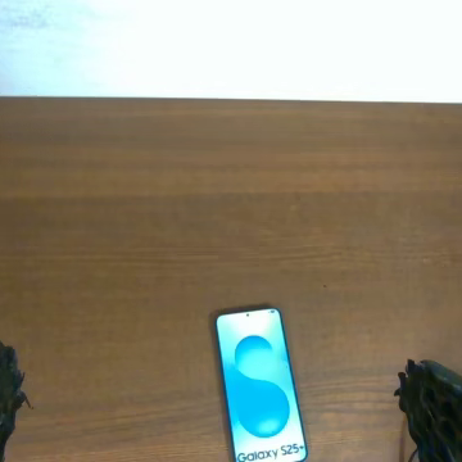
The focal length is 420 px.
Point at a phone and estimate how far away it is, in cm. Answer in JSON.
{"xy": [259, 384], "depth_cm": 44.4}
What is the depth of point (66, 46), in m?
0.48
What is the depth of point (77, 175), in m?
0.52
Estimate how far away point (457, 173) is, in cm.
58.7
